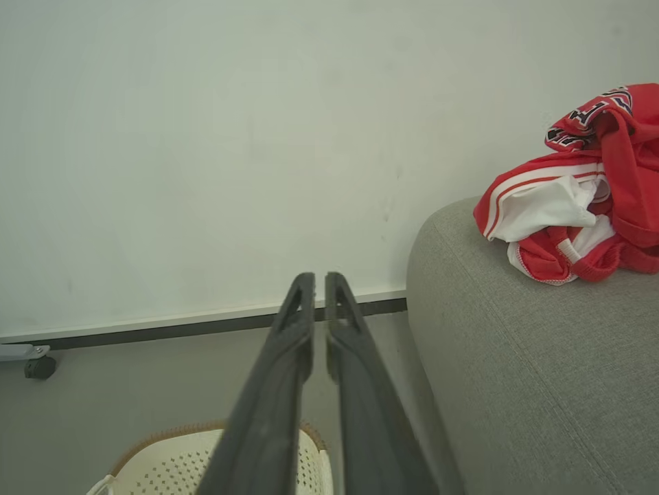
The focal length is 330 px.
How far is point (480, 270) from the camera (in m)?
0.386
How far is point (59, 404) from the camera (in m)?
0.711
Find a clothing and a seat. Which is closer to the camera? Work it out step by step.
Clothing: pixel (612, 186), depth ≈ 28.3 cm
Seat: pixel (579, 370), depth ≈ 25.5 cm
Comparison: 25.5 < 28.3
Closer to the camera: seat
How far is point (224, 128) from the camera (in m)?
0.597
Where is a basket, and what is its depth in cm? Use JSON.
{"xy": [180, 461], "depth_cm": 49.2}
